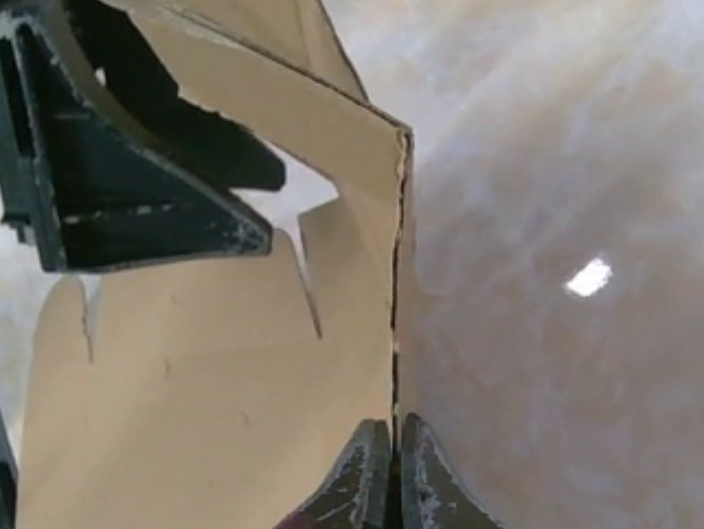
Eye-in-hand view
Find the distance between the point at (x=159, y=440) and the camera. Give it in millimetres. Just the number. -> 473
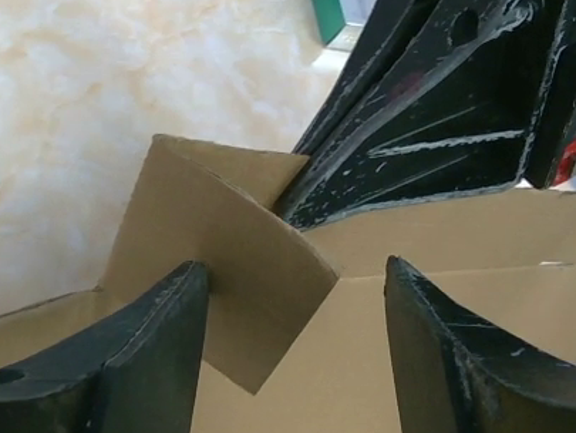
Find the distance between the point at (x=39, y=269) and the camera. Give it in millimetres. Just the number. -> 351
